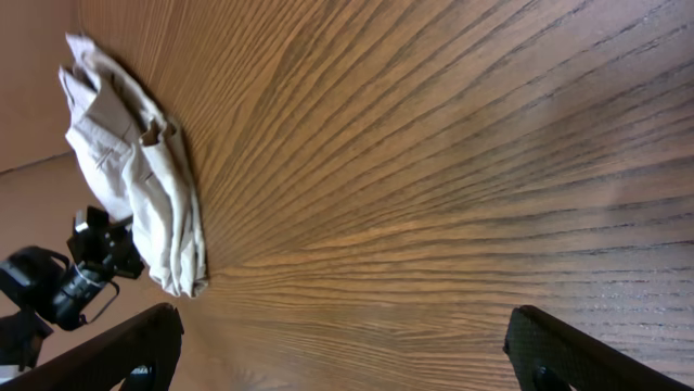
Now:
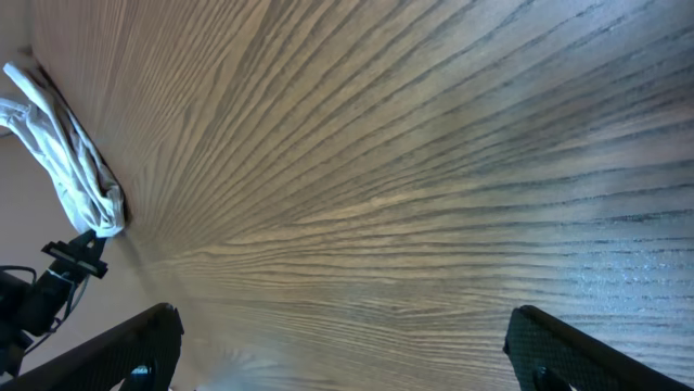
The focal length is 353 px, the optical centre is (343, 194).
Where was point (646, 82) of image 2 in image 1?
[586, 138]
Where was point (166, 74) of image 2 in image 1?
[191, 112]
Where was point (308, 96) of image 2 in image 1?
[313, 137]
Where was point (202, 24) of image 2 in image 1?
[223, 72]
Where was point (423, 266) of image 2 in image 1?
[416, 291]
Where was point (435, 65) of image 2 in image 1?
[418, 117]
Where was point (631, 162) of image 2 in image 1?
[582, 204]
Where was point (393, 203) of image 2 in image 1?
[388, 233]
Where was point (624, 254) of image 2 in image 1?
[584, 284]
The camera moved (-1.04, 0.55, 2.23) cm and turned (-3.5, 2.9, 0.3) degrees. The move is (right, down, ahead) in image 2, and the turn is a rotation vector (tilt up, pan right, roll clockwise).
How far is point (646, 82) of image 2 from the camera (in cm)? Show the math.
Match in image 1: (586, 138)
Lens distortion: small
Corrected for the turn = (586, 138) rotated by (3.5, -2.9, -0.3) degrees = (563, 117)
Shift in x = 563 - 646 = -83 px
Pixels from centre = 563 - 343 = 220 px
Depth = (focal length * move right - pixels from centre * move ahead) / shift = (353 * (-1.04) - 220 * 2.23) / (-83) = (-367.12 - 490.6) / (-83) = -857.72 / (-83) = 10.3 cm
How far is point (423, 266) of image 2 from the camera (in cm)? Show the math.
Match in image 1: (416, 291)
Lens distortion: small
Corrected for the turn = (416, 291) rotated by (3.5, -2.9, -0.3) degrees = (397, 267)
Shift in x = 397 - 423 = -26 px
Pixels from centre = 397 - 343 = 54 px
Depth = (focal length * move right - pixels from centre * move ahead) / shift = (353 * (-1.04) - 54 * 2.23) / (-26) = (-367.12 - 120.42) / (-26) = -487.54 / (-26) = 18.8 cm
